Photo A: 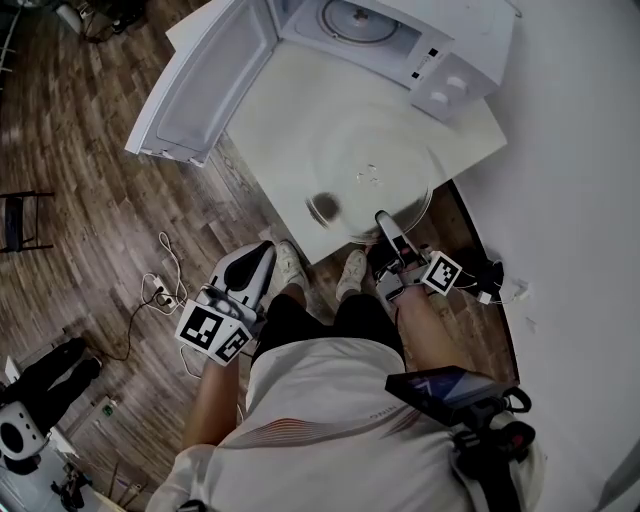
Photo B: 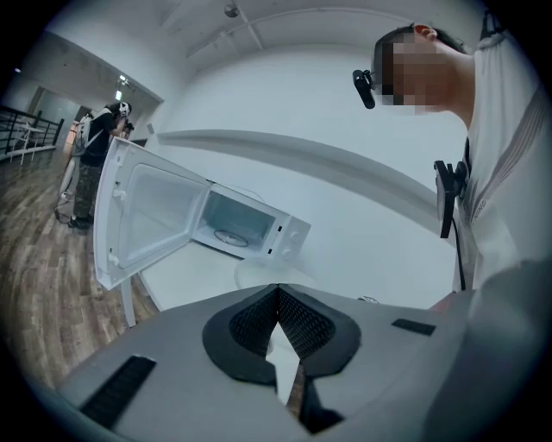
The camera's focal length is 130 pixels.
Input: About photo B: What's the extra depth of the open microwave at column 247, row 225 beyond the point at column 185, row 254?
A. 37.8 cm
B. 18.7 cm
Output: A. 37.8 cm
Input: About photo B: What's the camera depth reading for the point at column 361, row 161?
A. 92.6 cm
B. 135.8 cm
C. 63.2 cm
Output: C. 63.2 cm
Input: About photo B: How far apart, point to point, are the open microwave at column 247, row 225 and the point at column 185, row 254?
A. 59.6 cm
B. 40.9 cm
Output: B. 40.9 cm
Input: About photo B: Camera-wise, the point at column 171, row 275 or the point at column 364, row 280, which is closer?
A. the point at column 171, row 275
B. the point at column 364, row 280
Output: A. the point at column 171, row 275
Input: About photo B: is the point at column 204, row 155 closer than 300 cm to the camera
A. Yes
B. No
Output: A. Yes
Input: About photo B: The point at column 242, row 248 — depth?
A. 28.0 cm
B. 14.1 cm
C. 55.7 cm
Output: C. 55.7 cm
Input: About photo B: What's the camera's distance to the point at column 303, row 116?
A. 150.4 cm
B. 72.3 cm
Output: B. 72.3 cm
